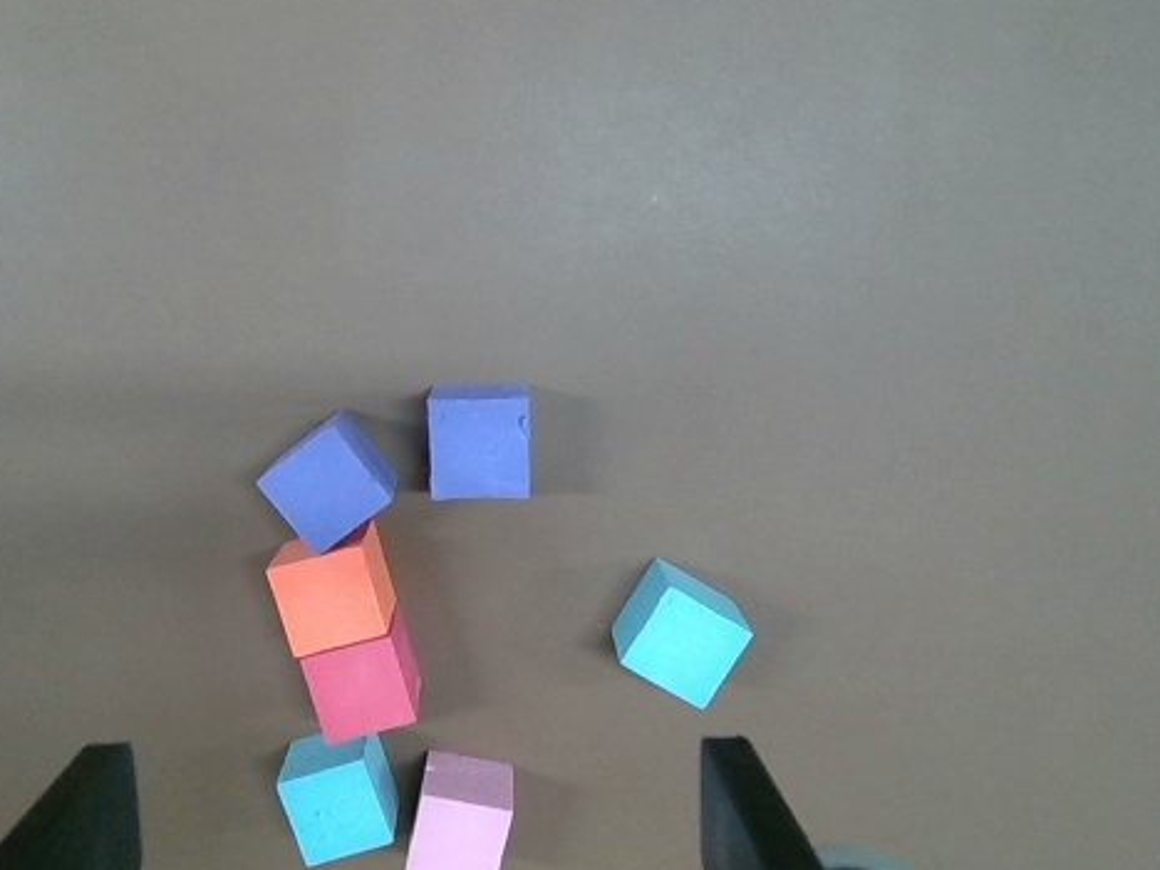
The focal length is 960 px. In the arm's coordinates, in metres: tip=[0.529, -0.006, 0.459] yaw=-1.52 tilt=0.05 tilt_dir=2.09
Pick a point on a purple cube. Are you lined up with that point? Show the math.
Purple cube: pixel (482, 425)
Going straight down, the gripper lands at: (490, 409)
Offset right in the image ≈ -0.005 m
Offset up in the image ≈ -0.009 m
Image right, in the arm's axes = (cos(yaw), sin(yaw)) = (cos(-1.52), sin(-1.52)) = (0.051, -0.999)
Image up, in the arm's axes = (-sin(yaw), cos(yaw)) = (0.999, 0.051)
Move = offset right * image right + offset up * image up = -0.005 * (0.051, -0.999) + (-0.009) * (0.999, 0.051) = (-0.009, 0.005) m
Target = tip + move = (0.529, -0.006) + (-0.009, 0.005) = (0.520, -0.001) m
Distance to move = sqrt((-0.009)^2 + 0.005^2) = 0.010 m
Lined up (within 0.02 m)? 0.010 < 0.02, so yes
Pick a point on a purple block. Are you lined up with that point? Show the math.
Purple block: pixel (333, 479)
Going straight down, the gripper lands at: (490, 409)
Offset right in the image ≈ -0.093 m
Offset up in the image ≈ -0.040 m
Image right, in the arm's axes = (cos(yaw), sin(yaw)) = (cos(-1.52), sin(-1.52)) = (0.051, -0.999)
Image up, in the arm's axes = (-sin(yaw), cos(yaw)) = (0.999, 0.051)
Move = offset right * image right + offset up * image up = -0.093 * (0.051, -0.999) + (-0.040) * (0.999, 0.051) = (-0.045, 0.091) m
Target = tip + move = (0.529, -0.006) + (-0.045, 0.091) = (0.484, 0.085) m
Distance to move = sqrt((-0.045)^2 + 0.091^2) = 0.102 m
Lined up (within 0.02 m)? 0.102 >= 0.02, so no
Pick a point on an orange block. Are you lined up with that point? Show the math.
Orange block: pixel (333, 596)
Going straight down, the gripper lands at: (490, 409)
Offset right in the image ≈ -0.097 m
Offset up in the image ≈ -0.114 m
Image right, in the arm's axes = (cos(yaw), sin(yaw)) = (cos(-1.52), sin(-1.52)) = (0.051, -0.999)
Image up, in the arm's axes = (-sin(yaw), cos(yaw)) = (0.999, 0.051)
Move = offset right * image right + offset up * image up = -0.097 * (0.051, -0.999) + (-0.114) * (0.999, 0.051) = (-0.119, 0.091) m
Target = tip + move = (0.529, -0.006) + (-0.119, 0.091) = (0.410, 0.085) m
Distance to move = sqrt((-0.119)^2 + 0.091^2) = 0.150 m
Lined up (within 0.02 m)? 0.150 >= 0.02, so no
